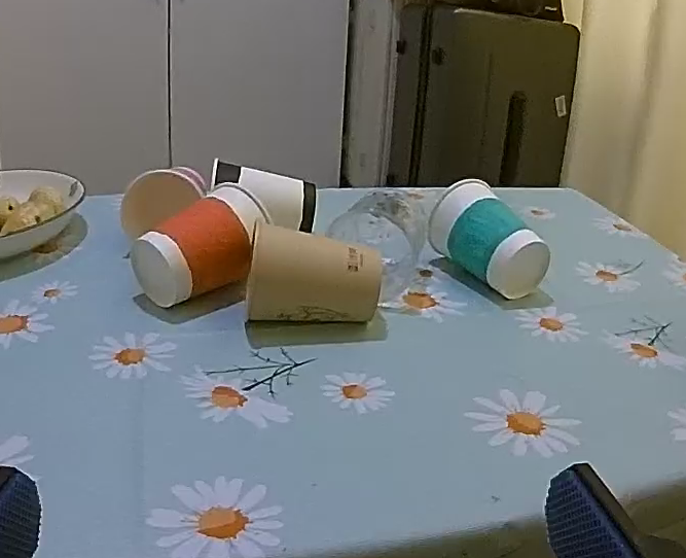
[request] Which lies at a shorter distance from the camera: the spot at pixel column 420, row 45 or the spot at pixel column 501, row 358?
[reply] The nearer one is the spot at pixel column 501, row 358.
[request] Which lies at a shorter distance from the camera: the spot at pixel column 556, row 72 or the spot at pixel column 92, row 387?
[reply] The nearer one is the spot at pixel column 92, row 387.
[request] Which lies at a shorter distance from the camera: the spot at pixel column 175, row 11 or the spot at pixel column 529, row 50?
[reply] The nearer one is the spot at pixel column 529, row 50.
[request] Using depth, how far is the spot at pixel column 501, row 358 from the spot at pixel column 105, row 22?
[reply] Estimated: 154 cm.
